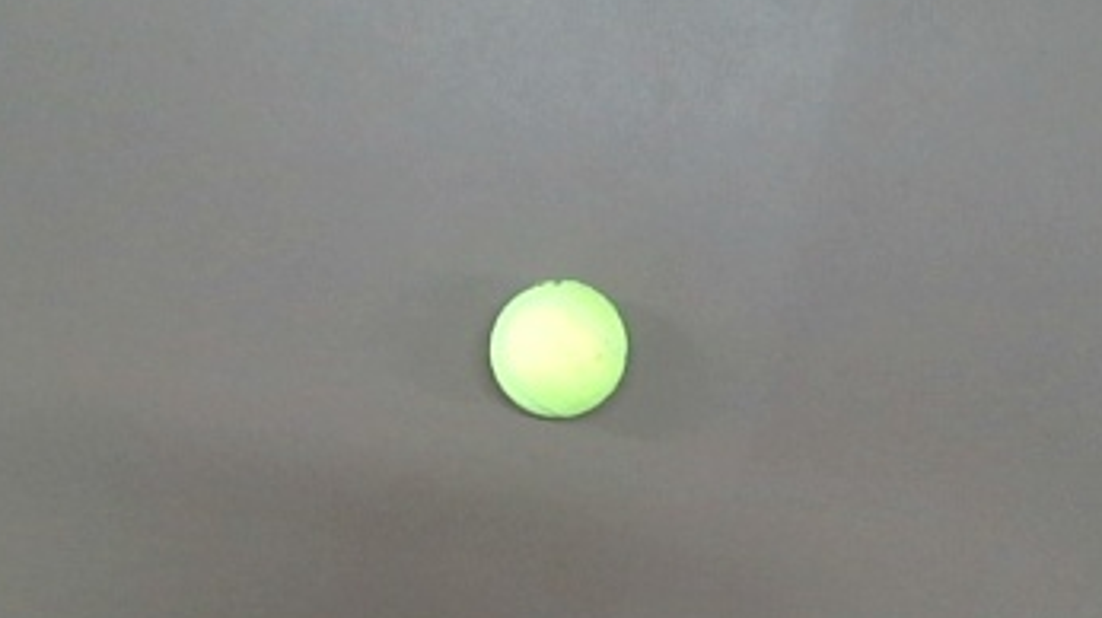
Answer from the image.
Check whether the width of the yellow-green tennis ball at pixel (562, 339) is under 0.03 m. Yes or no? no
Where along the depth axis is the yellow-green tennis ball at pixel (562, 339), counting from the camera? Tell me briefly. 0.582 m or so.
